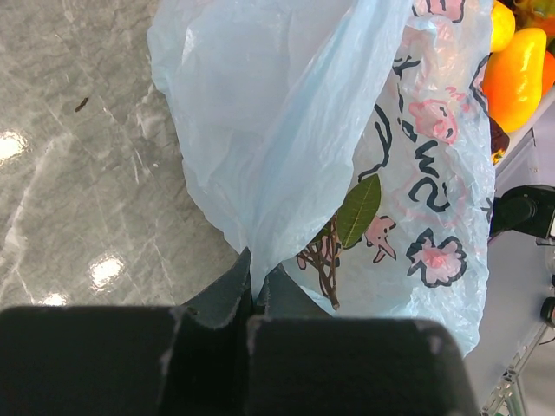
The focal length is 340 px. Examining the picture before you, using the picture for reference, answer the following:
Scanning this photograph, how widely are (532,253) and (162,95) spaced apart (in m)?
0.830

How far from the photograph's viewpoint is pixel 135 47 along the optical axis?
28.3 cm

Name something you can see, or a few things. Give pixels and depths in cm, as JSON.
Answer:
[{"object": "green leaf", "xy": [357, 211], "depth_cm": 25.3}]

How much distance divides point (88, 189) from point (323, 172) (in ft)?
0.753

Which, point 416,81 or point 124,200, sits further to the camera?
point 124,200

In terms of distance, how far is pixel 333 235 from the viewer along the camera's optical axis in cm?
26.0

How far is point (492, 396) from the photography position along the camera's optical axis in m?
0.739

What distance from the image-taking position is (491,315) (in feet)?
2.240

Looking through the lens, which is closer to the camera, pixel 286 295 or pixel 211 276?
pixel 286 295

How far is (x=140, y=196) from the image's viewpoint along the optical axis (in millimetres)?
301

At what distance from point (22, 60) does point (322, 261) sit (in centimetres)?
26.7

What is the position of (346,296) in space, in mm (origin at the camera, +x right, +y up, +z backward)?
(52, -65, -254)

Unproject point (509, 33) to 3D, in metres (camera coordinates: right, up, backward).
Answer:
(0.256, 0.194, -0.368)

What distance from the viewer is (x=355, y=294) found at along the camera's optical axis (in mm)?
251

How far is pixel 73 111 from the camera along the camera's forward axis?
0.873ft

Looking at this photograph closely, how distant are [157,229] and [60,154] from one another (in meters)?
0.098

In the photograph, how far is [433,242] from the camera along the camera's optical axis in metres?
0.229

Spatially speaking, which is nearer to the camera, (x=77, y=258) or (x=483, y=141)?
(x=483, y=141)
